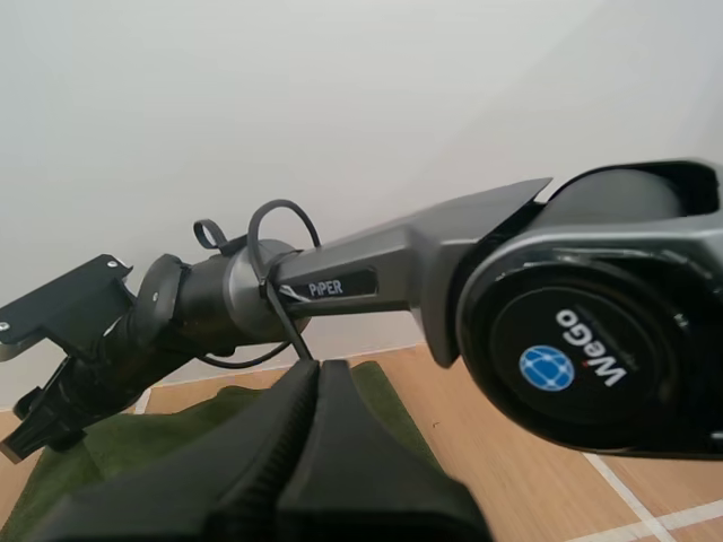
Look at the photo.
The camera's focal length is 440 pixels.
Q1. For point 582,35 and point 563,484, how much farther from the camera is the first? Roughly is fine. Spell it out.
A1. Nine centimetres

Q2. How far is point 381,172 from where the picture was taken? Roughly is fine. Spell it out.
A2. Forty-nine centimetres

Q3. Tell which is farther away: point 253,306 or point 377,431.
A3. Point 253,306

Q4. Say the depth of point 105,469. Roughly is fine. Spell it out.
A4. Forty-two centimetres

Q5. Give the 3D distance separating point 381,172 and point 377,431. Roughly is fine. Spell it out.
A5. Forty-three centimetres

